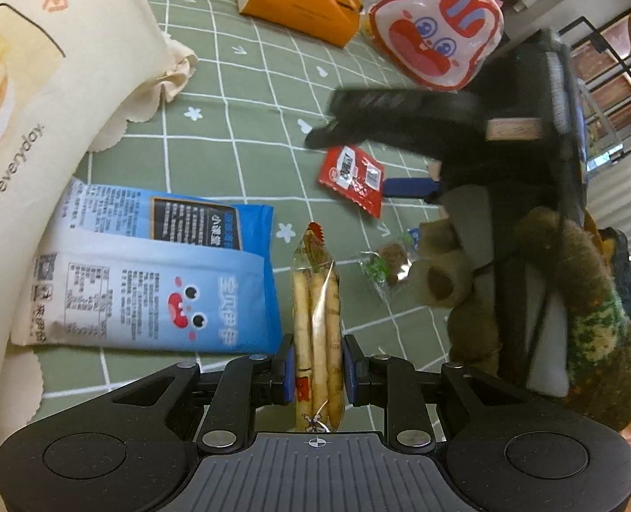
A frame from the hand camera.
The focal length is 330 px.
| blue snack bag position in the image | (x=161, y=277) |
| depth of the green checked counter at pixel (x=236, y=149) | 22.4 centimeters. |
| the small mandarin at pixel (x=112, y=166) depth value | Can't see any small mandarin. |
